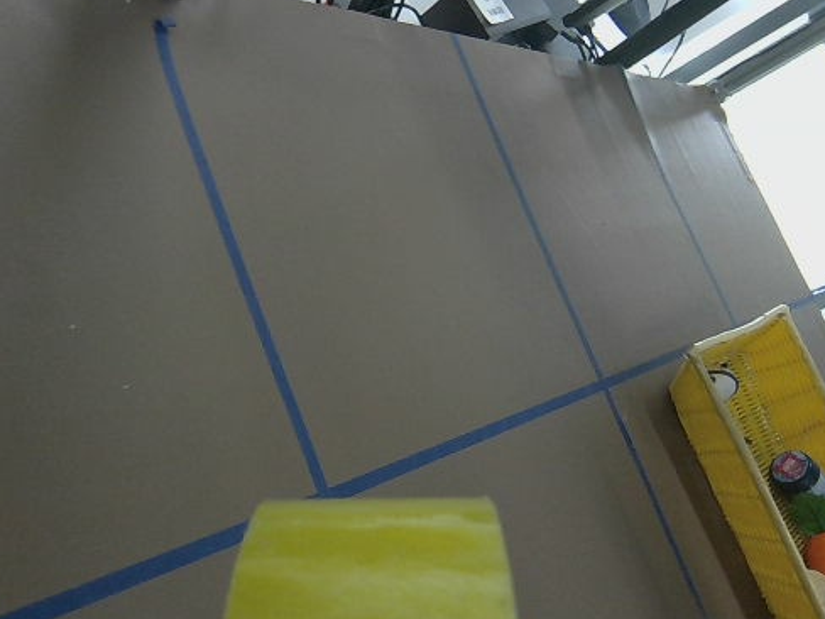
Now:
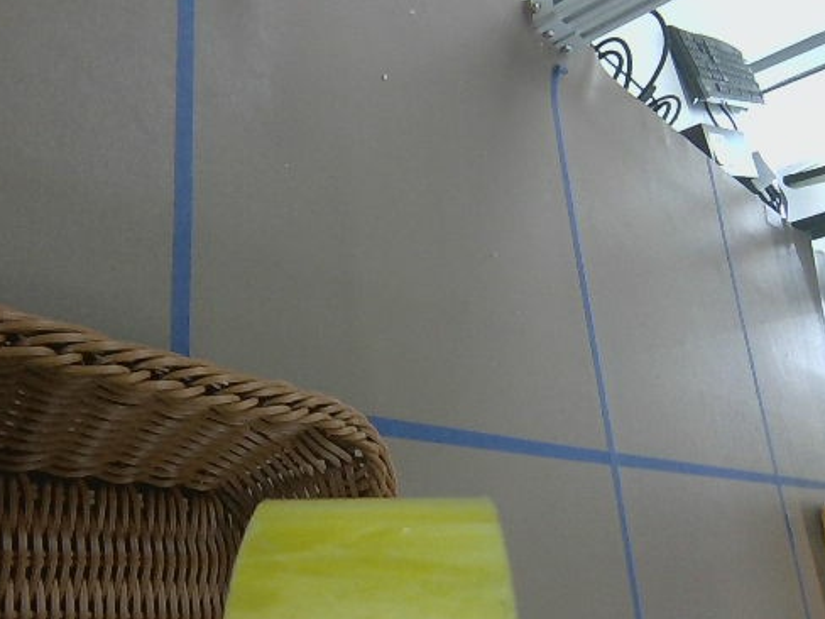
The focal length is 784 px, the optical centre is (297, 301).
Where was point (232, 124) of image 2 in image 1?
out of view
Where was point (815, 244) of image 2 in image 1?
[631, 72]
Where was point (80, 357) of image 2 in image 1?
out of view
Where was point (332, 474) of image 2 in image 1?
out of view
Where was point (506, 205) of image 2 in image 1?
[85, 246]
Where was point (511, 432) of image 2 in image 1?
[127, 557]
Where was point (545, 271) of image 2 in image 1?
[172, 305]
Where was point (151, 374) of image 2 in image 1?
out of view
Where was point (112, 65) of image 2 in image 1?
out of view
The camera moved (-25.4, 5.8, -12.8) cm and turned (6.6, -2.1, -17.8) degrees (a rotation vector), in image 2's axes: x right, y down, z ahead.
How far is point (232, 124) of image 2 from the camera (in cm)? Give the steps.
Match in image 1: out of view, so can't triangulate
Depth by eye ~ 40.6 cm
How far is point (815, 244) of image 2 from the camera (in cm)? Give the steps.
Match in image 1: (631, 72)
Lens distortion: small
Without the rotation = (631, 72) rotated by (-6.6, 2.1, 17.8) degrees = (699, 279)
Disparity in x = 699 - 815 = -116 px
Pixels from centre = 699 - 297 = 402 px
Depth = (focal length * move right - pixels from centre * move ahead) / disparity = (784 * (-25.4) - 402 * (-12.8)) / (-116) = (-19913.6 - (-5145.6)) / (-116) = -14768 / (-116) = 127.3 cm
